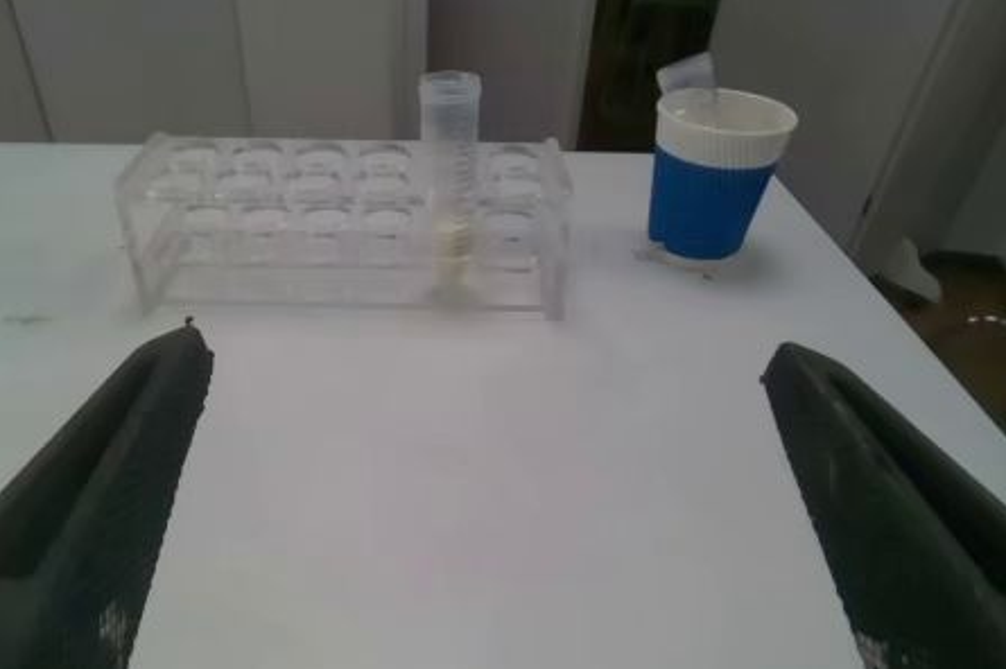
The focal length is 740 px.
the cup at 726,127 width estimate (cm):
6.3
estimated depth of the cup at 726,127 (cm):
43.4
